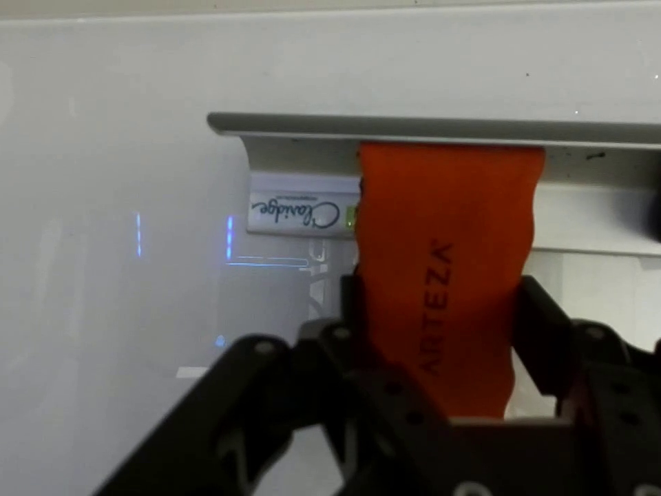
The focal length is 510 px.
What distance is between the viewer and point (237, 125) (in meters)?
0.158

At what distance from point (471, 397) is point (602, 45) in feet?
0.490

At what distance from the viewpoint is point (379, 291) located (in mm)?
155

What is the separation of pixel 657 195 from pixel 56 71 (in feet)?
0.851

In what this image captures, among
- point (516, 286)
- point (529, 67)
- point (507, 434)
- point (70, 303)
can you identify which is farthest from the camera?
point (70, 303)

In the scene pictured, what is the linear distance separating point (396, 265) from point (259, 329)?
9.0cm

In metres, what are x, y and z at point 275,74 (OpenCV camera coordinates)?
(-0.024, -0.075, 0.219)

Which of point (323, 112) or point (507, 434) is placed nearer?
point (507, 434)

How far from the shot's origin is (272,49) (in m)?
0.221

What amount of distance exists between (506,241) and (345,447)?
0.257 ft

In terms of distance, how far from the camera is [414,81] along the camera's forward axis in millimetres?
210

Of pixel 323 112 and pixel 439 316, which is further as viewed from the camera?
pixel 323 112

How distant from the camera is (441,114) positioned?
207mm

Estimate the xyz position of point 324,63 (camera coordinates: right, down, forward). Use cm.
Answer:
(-0.2, -7.9, 21.6)

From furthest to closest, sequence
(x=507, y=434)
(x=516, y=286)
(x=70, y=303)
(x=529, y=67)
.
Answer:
(x=70, y=303) > (x=529, y=67) > (x=516, y=286) > (x=507, y=434)

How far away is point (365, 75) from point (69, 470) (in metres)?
0.222

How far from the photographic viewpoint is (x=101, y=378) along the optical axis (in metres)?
0.233

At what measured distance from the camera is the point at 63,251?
0.767ft

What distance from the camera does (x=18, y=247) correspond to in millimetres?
237

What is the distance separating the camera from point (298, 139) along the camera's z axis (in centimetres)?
17.1

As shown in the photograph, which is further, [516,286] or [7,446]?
[7,446]

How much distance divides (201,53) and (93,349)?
142 mm

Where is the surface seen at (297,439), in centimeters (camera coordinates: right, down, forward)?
(-1.4, 8.4, 22.1)
